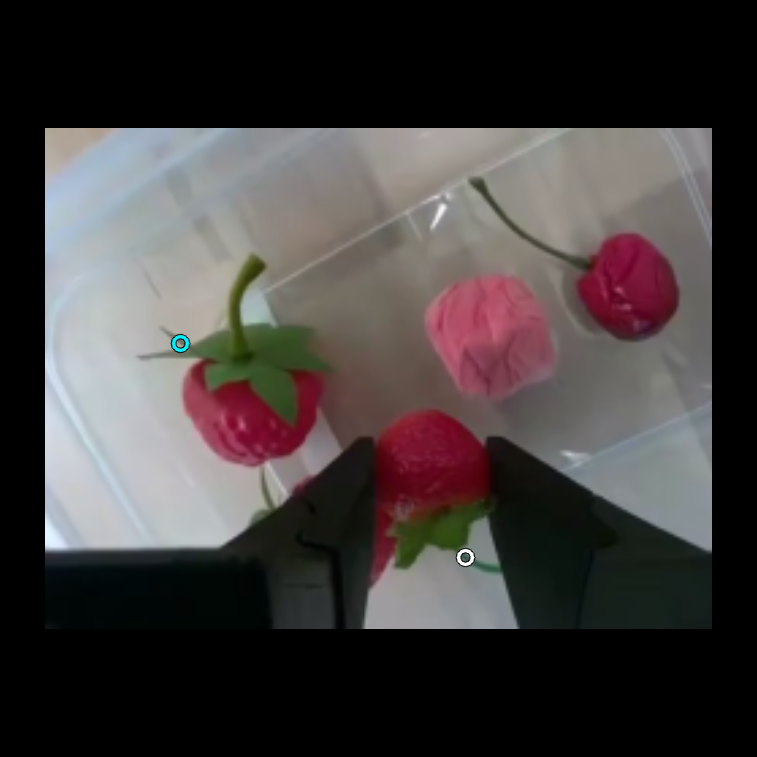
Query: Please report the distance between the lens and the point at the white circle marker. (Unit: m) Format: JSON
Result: {"value_m": 0.134}
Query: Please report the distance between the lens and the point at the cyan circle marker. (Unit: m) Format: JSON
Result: {"value_m": 0.132}
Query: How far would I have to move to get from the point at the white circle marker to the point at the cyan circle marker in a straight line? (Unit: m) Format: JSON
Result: {"value_m": 0.105}
